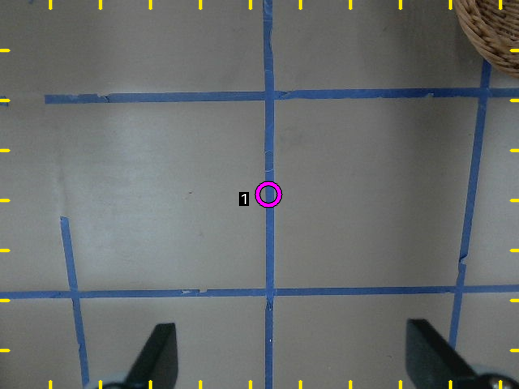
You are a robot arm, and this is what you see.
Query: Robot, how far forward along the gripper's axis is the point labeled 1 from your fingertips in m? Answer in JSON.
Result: {"answer_m": 0.285}
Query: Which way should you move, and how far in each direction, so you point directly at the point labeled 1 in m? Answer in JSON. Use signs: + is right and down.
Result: {"right_m": -0.004, "down_m": -0.026}
